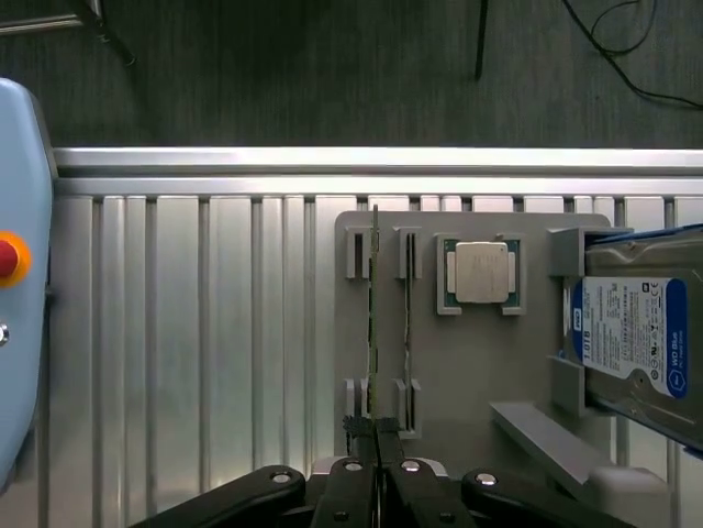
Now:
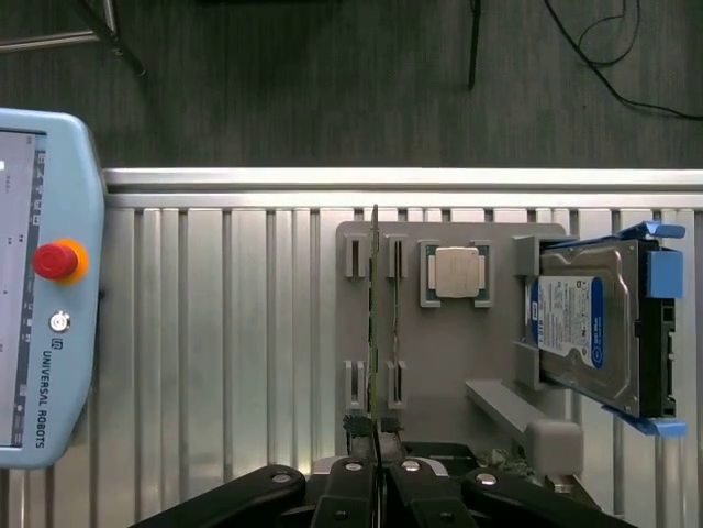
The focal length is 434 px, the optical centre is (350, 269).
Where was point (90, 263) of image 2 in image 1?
[34, 261]
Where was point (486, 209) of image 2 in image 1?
[514, 197]
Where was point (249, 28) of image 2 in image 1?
[244, 14]
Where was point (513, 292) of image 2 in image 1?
[548, 296]
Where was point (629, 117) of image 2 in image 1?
[645, 108]
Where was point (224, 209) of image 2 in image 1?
[201, 197]
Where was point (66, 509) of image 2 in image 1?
out of view
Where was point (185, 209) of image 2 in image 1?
[153, 197]
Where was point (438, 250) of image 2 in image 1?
[459, 245]
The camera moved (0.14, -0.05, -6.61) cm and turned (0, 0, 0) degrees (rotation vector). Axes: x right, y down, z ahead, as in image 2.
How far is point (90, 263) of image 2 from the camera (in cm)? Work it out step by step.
Same point in image 1: (34, 261)
Lens distortion: small
Without the rotation = (34, 261) rotated by (0, 0, 0) degrees = (34, 261)
Shift in x = 34 - 90 = -56 px
Pixels from centre = 34 - 350 = -316 px
Depth = (focal length · move right - pixels from centre · move ahead) / shift = (434 · 0.14 - (-316) · (-6.61)) / (-56) = (60.76 - 2088.76) / (-56) = -2028 / (-56) = 36.2 cm
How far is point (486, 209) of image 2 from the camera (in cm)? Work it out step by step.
Same point in image 1: (514, 197)
Lens distortion: small
Without the rotation = (514, 197) rotated by (0, 0, 0) degrees = (514, 197)
Shift in x = 514 - 486 = 28 px
Pixels from centre = 514 - 350 = 164 px
Depth = (focal length · move right - pixels from centre · move ahead) / shift = (434 · 0.14 - 164 · (-6.61)) / 28 = (60.76 - (-1084.04)) / 28 = 1144.8 / 28 = 40.9 cm
